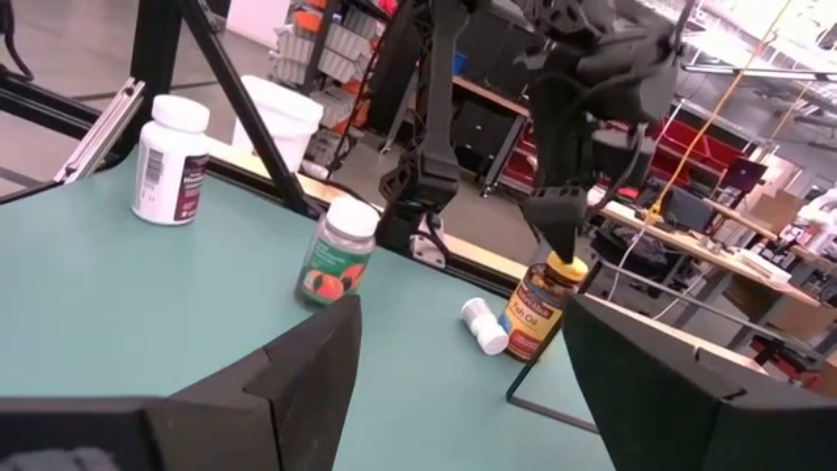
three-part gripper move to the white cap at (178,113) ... 253 millimeters left; 25 millimeters up; 344 millimeters forward
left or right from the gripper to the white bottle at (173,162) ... Left
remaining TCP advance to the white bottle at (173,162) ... 334 millimeters
